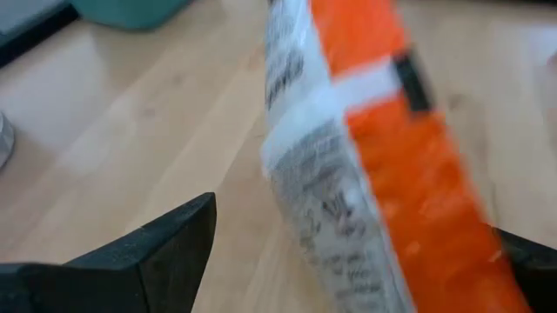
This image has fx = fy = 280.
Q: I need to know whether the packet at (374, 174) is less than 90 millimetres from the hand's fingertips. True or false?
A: true
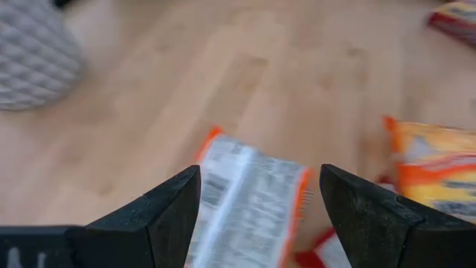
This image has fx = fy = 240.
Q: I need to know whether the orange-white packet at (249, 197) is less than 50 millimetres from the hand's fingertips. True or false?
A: false
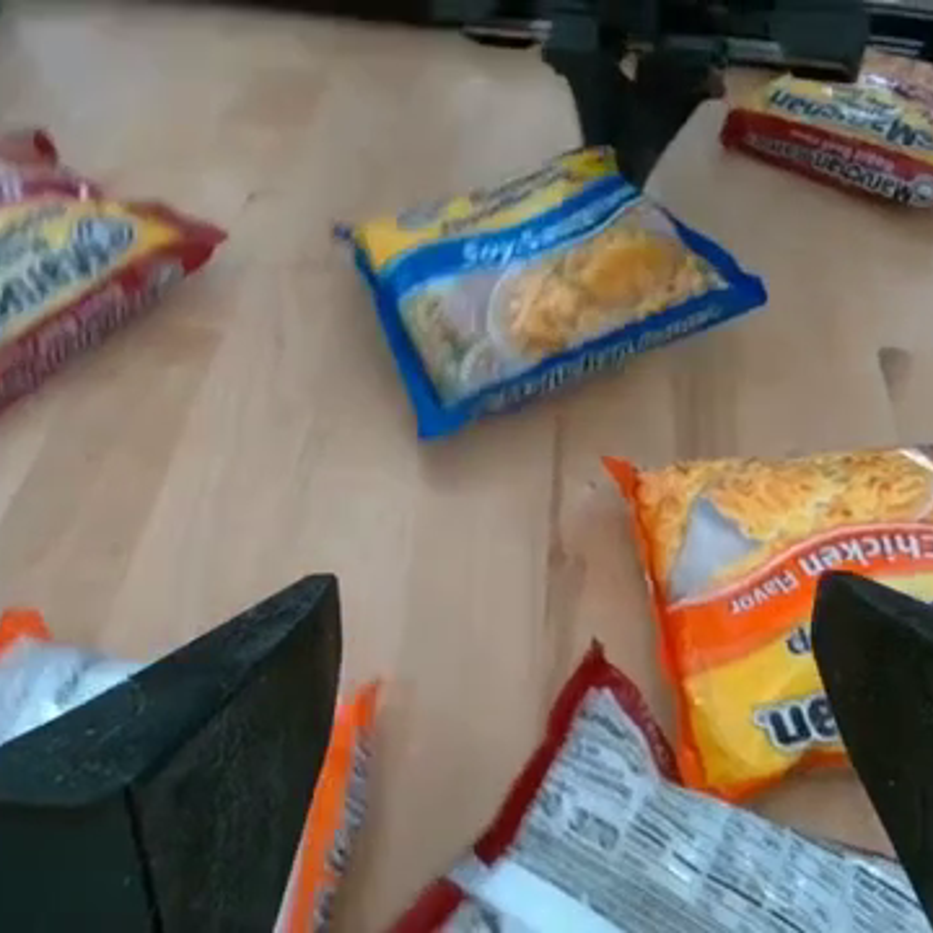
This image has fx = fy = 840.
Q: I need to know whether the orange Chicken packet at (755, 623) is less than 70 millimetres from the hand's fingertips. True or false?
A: false
